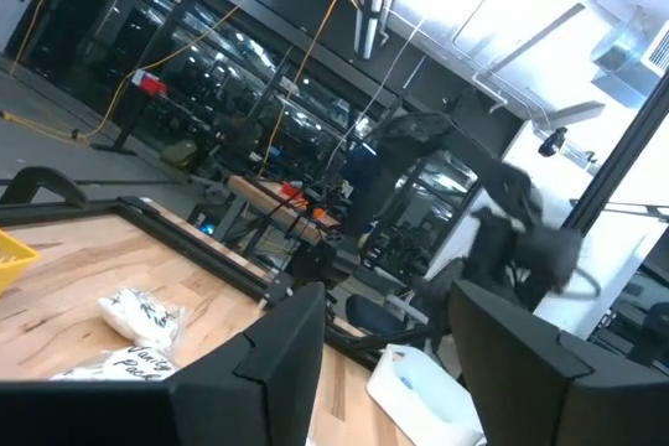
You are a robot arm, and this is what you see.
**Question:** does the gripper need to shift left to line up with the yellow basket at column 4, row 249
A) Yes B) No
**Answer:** A

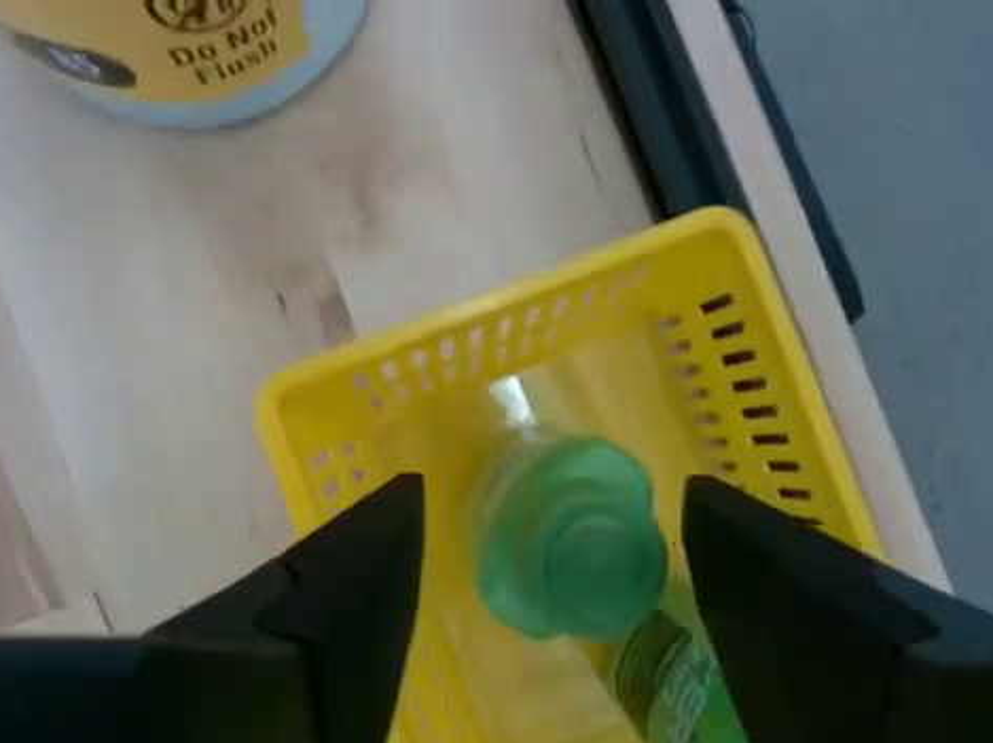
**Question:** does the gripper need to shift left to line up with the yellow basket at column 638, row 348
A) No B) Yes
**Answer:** A

